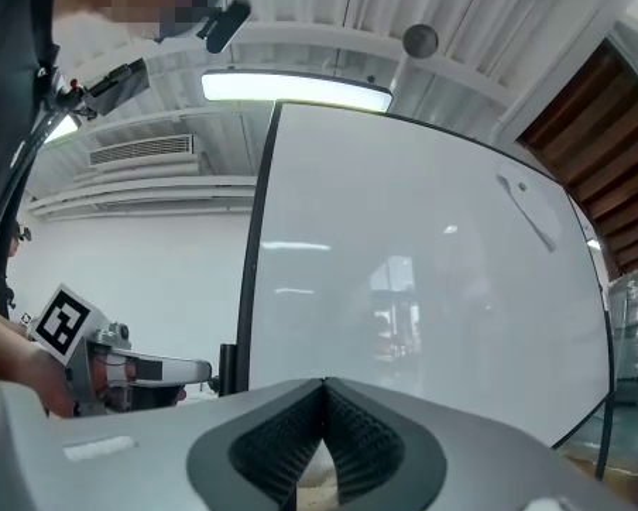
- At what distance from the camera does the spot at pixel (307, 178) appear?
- about 39.5 cm
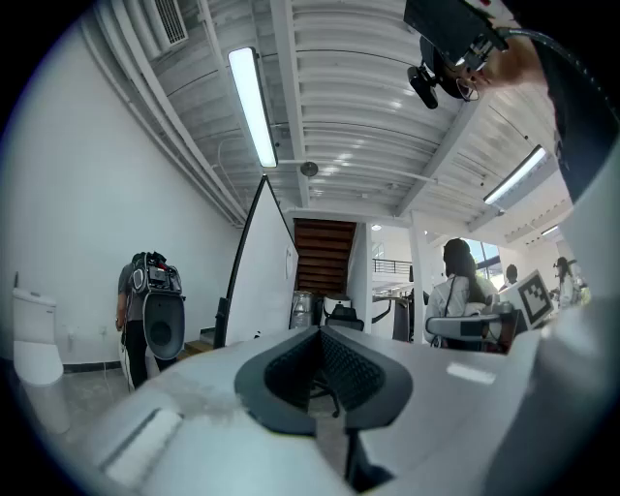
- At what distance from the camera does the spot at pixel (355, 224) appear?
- about 281.1 cm
